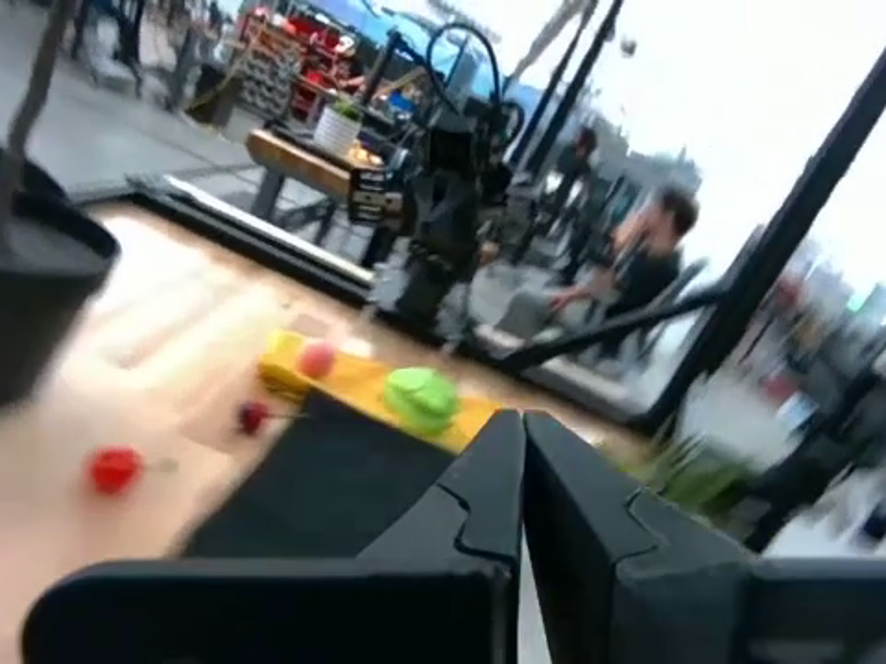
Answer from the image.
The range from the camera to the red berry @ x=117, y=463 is 30.8 centimeters.
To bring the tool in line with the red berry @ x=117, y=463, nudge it left.
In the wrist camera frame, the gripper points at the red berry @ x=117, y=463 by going down.
